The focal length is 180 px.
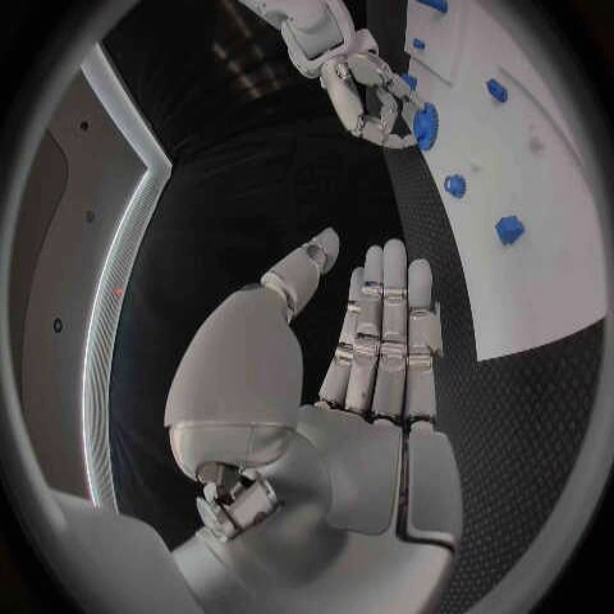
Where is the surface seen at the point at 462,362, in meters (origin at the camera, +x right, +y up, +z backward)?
(0.185, -0.054, -0.157)

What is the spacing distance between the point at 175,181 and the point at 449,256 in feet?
6.843

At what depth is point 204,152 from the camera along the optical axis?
125.3cm

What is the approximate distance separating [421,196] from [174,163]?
2211 millimetres

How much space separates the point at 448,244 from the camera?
0.620ft

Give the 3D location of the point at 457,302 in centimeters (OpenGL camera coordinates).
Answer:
(18.9, 0.5, -17.4)

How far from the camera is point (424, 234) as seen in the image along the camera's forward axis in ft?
0.851

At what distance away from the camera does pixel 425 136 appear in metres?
0.178

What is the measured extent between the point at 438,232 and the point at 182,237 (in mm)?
1322

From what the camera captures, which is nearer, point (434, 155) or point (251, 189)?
point (434, 155)

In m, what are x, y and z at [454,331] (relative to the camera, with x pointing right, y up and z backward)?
(0.188, -0.026, -0.177)

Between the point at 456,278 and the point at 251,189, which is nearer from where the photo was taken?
the point at 456,278

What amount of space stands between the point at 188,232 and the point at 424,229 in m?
1.263

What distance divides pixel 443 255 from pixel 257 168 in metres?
1.224

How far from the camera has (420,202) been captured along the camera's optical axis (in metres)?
0.260

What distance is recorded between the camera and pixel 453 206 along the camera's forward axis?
0.159 m

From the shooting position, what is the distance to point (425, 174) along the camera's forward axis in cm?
22.5

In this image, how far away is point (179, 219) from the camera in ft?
3.343

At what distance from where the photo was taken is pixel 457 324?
0.567ft

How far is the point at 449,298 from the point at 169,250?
141.7cm
